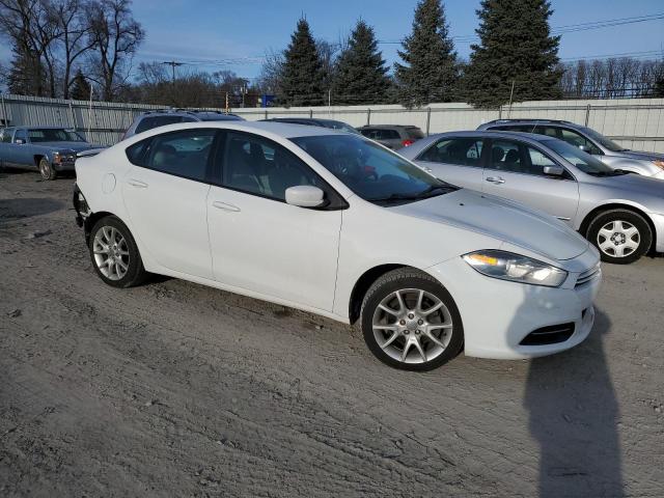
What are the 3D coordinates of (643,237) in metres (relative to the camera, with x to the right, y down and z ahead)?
(3.80, -0.15, 6.23)

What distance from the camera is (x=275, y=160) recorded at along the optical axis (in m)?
4.02

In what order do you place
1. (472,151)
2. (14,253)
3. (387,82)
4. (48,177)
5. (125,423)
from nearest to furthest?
(125,423) → (14,253) → (472,151) → (48,177) → (387,82)

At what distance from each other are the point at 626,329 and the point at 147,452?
387 centimetres

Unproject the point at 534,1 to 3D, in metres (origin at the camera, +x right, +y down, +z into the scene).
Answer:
(13.17, -16.06, 33.16)

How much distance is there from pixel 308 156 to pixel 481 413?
7.12ft

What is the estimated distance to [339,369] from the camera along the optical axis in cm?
356

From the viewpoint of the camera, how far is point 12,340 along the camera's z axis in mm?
3830

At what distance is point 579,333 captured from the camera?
3.46m

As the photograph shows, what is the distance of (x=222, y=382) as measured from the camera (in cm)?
335

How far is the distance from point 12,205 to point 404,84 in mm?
34479

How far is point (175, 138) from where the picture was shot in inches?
181

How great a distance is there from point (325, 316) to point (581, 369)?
1.89m

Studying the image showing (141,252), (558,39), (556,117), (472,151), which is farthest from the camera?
(558,39)

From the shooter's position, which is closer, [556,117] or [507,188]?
[507,188]

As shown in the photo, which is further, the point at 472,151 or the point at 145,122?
the point at 145,122

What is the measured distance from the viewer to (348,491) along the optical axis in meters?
2.40

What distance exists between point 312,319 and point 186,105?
195 feet

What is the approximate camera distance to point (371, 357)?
3752mm

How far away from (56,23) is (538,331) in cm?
5816

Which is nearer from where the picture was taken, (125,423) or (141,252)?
(125,423)

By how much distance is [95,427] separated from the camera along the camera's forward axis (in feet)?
9.23

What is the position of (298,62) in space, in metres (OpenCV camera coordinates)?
(-3.03, -16.73, 45.88)
